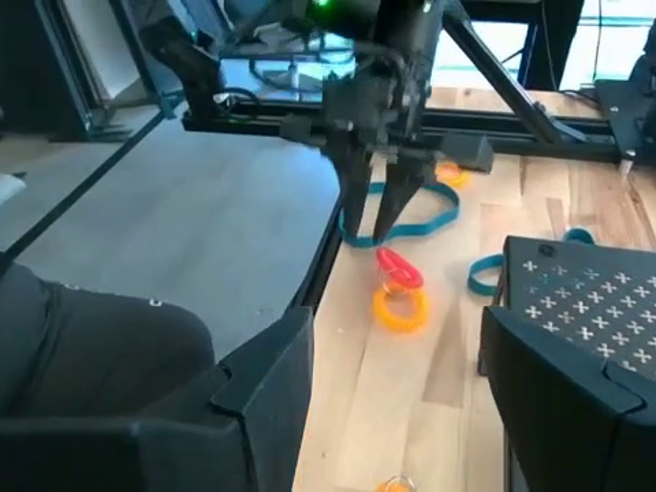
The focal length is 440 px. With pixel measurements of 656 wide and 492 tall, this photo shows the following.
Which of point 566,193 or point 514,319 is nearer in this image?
point 514,319

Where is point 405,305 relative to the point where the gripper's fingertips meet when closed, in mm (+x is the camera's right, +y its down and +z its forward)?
(50, 35, 287)

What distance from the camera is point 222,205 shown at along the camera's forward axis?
6.380ft

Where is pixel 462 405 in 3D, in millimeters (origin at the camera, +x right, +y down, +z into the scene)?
(101, 119, 324)

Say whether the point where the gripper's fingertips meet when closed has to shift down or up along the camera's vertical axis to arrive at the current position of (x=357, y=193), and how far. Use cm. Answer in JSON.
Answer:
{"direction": "up", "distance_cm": 6.6}

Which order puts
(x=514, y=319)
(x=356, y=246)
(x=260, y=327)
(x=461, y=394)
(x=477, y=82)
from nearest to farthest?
(x=514, y=319), (x=461, y=394), (x=356, y=246), (x=477, y=82), (x=260, y=327)

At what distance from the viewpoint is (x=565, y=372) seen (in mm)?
68

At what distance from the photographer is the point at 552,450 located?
72 millimetres

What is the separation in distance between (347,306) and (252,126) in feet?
1.139

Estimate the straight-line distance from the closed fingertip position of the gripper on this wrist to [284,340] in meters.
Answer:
0.037

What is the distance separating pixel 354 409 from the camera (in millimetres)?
332

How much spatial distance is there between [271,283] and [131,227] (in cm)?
71.2

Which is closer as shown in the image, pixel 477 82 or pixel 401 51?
pixel 401 51

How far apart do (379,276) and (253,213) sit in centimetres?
150.5

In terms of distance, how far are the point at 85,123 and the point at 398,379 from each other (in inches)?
104.38

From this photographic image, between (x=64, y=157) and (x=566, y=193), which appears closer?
(x=566, y=193)

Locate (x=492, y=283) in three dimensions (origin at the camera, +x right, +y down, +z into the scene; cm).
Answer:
(15.4, 3.5, 40.3)

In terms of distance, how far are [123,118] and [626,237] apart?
2767 millimetres

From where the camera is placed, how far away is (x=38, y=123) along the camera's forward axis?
254.7cm

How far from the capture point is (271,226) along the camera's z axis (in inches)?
71.52

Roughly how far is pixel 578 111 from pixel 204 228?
1507 mm

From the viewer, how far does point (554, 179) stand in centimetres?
50.6

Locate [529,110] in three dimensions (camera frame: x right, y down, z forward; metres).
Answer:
(0.239, -0.161, 0.506)

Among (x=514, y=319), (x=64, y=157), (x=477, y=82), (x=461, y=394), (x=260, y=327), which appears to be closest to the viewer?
(x=514, y=319)

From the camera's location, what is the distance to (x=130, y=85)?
285.7 centimetres

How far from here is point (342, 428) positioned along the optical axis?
322mm

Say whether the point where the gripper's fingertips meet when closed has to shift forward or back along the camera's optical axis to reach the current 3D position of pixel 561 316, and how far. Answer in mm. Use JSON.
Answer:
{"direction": "forward", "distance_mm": 104}
